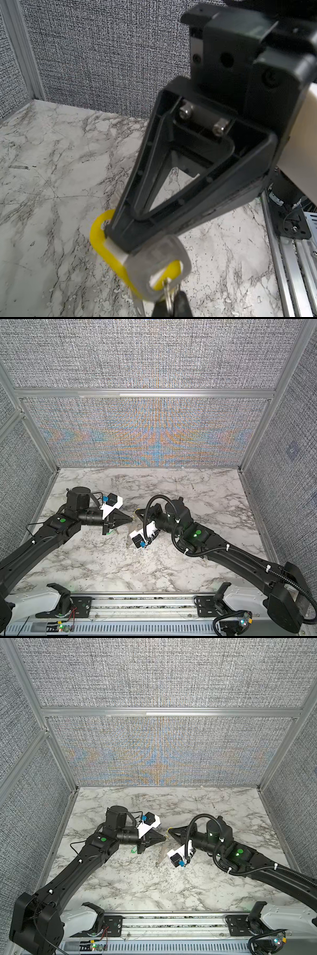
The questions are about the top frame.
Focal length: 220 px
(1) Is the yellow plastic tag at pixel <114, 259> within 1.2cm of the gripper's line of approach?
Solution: No
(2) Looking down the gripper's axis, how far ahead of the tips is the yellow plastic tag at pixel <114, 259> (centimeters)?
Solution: About 1.2cm
